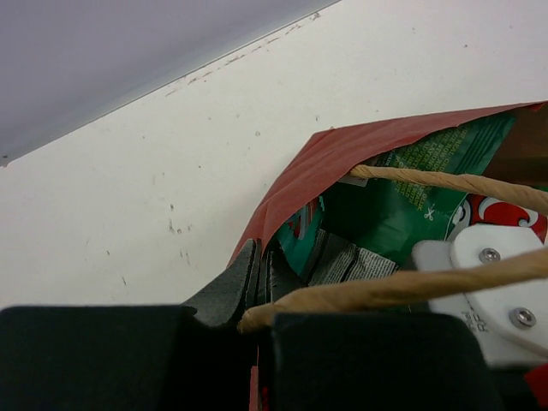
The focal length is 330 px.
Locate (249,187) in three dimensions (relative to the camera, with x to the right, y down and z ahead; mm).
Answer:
(-41, -28, 464)

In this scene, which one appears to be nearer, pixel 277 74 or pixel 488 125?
pixel 488 125

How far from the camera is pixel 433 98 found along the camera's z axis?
475 mm

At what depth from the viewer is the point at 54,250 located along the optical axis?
18.40 inches

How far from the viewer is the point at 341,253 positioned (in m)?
0.21

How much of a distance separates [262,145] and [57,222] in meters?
0.32

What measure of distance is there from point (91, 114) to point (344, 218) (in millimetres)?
504

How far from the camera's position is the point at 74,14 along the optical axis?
415mm

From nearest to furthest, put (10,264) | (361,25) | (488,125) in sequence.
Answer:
(488,125) < (10,264) < (361,25)

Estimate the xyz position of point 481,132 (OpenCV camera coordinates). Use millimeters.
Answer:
(114, -43, 186)

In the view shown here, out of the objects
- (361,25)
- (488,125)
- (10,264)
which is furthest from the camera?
(361,25)

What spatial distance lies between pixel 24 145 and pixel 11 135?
21 millimetres

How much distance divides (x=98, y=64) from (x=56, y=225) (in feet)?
0.81

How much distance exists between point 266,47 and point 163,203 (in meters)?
0.30

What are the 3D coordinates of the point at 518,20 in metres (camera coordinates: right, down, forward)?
(0.363, -0.286, 0.502)

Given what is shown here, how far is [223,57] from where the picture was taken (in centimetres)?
54.1

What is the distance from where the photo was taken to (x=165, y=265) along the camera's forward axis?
17.45 inches

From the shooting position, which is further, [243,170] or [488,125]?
[243,170]

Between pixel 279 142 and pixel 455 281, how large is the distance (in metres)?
0.41

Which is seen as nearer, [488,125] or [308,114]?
[488,125]

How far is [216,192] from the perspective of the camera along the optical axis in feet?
1.53

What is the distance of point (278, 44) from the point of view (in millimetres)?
537

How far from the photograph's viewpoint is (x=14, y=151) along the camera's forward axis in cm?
53.1
